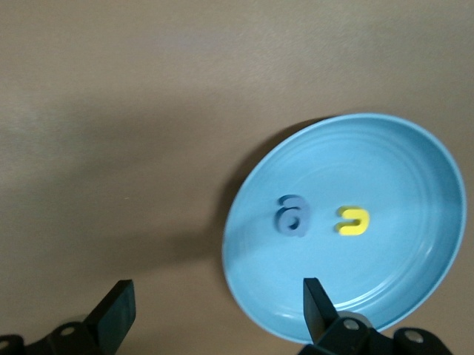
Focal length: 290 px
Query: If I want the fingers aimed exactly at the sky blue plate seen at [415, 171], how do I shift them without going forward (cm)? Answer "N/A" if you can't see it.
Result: 15.4 to the right, then 5.8 up
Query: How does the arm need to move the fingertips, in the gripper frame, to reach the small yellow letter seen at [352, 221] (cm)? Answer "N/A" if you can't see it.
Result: 10.6 to the right, then 1.6 up, then 7.4 forward
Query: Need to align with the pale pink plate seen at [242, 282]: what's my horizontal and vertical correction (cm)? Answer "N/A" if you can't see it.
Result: N/A
